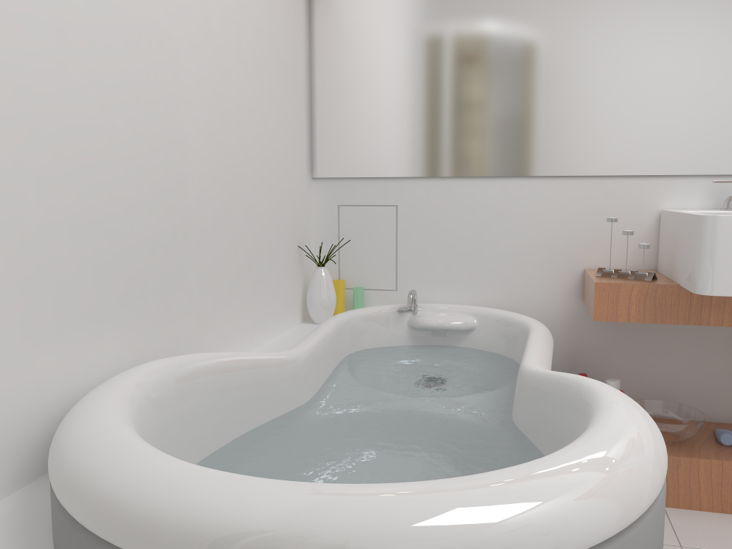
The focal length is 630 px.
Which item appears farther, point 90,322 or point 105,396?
point 90,322

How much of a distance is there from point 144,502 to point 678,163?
207cm

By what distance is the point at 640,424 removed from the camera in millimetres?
938

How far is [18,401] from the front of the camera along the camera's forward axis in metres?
1.06

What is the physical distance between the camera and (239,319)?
1.90 meters

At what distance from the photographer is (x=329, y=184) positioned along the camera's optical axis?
2496 millimetres

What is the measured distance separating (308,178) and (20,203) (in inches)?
57.9

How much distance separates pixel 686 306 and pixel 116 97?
5.44 feet

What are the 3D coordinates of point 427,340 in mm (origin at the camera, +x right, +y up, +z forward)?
(225, -244, 2338)

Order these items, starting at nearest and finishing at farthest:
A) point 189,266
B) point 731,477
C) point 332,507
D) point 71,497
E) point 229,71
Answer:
point 332,507, point 71,497, point 189,266, point 229,71, point 731,477

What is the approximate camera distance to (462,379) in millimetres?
1886

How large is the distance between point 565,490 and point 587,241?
5.56ft

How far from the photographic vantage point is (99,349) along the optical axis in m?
1.26

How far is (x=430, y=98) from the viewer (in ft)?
7.72

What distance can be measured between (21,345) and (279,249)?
1.17 m

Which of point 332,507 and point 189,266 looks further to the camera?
point 189,266

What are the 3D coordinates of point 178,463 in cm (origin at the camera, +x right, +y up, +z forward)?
(-23, -23, 79)

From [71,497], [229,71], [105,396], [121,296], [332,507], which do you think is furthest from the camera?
[229,71]

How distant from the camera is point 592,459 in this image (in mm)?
802

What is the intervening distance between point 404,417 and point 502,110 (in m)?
1.26

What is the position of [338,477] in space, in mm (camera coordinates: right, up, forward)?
(-54, -394, 1233)

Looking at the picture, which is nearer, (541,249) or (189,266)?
(189,266)

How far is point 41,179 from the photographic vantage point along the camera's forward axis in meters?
1.10
